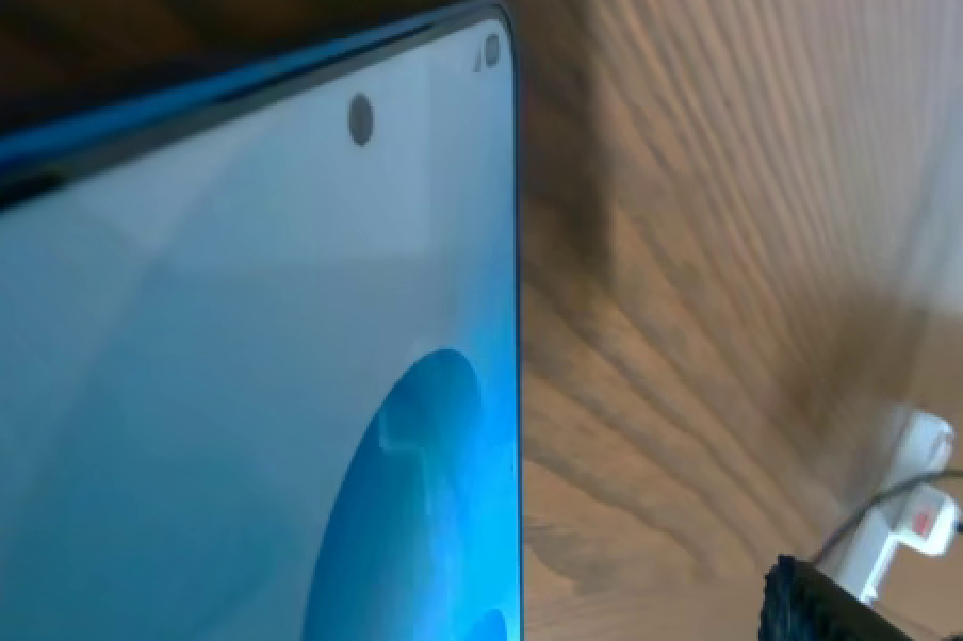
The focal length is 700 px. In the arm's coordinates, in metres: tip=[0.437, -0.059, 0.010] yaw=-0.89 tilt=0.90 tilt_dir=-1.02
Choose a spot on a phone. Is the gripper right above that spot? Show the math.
Phone: pixel (197, 467)
Going straight down, the gripper lands at: (459, 538)
Error right in the image ≈ -0.032 m
Error up in the image ≈ 0.036 m
Image right, in the arm's axes = (cos(yaw), sin(yaw)) = (cos(-0.89), sin(-0.89)) = (0.629, -0.777)
Image up, in the arm's axes = (-sin(yaw), cos(yaw)) = (0.777, 0.629)
Move = error right × image right + error up × image up = -0.032 × (0.629, -0.777) + 0.036 × (0.777, 0.629) = (0.008, 0.048) m
New position = tip + move = (0.437, -0.059) + (0.008, 0.048) = (0.445, -0.011) m
Length of the move = √(0.008² + 0.048²) = 0.049 m
Lined up (within 0.02 m)? 0.049 ≥ 0.02, so no
